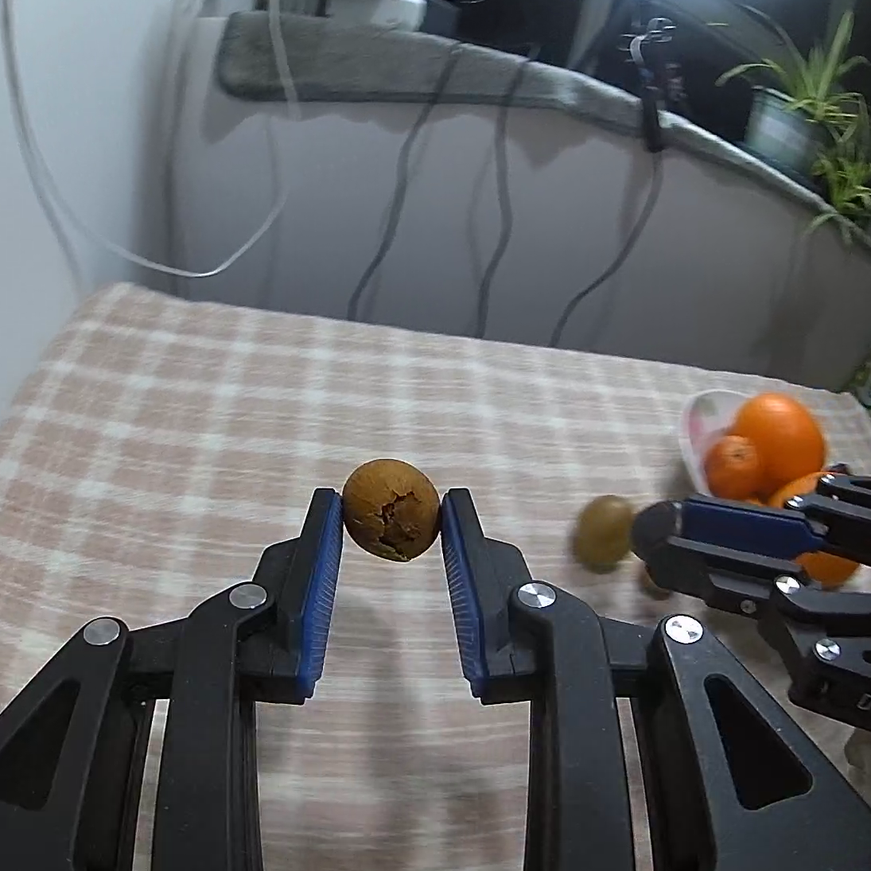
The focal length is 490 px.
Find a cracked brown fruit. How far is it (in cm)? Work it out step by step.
Location: (390, 511)
Endpoints: (390, 459), (390, 561)
Size in pixels = 561 - 459 = 102 px
Actual size ~ 2.6 cm
Depth = focal length * actual size / size in pixels = 490 * 2.6 / 102 = 12.5 cm
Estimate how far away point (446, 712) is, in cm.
14.9
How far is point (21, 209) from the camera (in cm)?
19.7
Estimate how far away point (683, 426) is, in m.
0.254
